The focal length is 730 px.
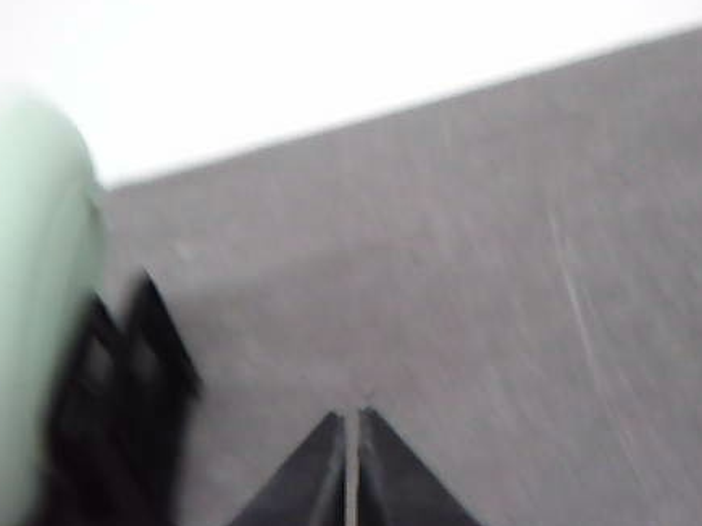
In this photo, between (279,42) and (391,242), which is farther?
(279,42)

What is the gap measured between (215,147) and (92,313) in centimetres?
39.2

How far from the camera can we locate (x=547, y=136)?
597 millimetres

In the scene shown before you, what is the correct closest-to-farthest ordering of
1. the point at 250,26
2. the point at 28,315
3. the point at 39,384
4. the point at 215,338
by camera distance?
the point at 28,315
the point at 39,384
the point at 215,338
the point at 250,26

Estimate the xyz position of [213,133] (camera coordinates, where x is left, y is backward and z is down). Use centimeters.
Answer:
(13.8, -73.5, -13.1)

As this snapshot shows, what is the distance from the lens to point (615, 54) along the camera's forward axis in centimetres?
72.1

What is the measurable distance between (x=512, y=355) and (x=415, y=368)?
0.051m

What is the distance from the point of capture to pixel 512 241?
18.74 inches

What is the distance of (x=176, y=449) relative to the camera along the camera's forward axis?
0.377m

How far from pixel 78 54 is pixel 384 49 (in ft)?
0.951

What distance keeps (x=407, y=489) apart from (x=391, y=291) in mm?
365

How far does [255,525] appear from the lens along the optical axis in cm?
8.6

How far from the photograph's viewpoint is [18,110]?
11.41 inches

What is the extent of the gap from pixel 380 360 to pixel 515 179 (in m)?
0.214

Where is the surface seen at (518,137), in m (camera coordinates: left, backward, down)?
(-0.140, -0.611, -0.105)

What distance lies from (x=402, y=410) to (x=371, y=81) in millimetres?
437

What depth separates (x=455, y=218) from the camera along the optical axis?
520 mm

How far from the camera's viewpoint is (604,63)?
706 millimetres

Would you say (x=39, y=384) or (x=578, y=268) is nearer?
(x=39, y=384)

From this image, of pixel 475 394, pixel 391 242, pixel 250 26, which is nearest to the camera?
pixel 475 394

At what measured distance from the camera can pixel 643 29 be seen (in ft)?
2.352

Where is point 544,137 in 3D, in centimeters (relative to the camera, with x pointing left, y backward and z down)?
(-15.9, -59.8, -10.2)

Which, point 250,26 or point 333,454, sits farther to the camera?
point 250,26
